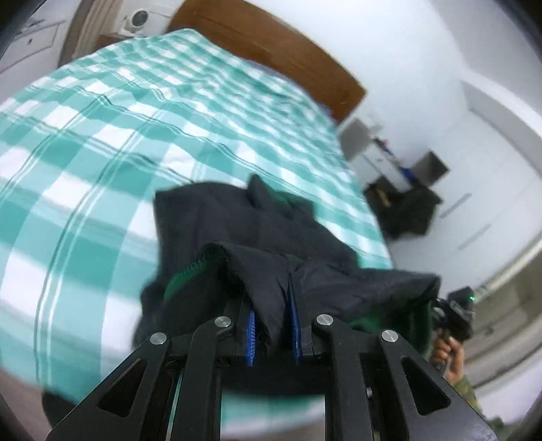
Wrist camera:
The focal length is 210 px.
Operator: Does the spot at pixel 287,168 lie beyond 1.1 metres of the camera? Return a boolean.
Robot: false
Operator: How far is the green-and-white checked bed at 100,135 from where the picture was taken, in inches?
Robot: 12.0 inches
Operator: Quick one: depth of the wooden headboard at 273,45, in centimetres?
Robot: 125.5 centimetres
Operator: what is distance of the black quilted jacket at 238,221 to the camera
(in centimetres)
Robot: 36.5 centimetres
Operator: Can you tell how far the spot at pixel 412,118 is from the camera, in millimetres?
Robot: 1831 millimetres
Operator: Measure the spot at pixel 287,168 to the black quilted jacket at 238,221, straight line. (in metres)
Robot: 0.442 metres
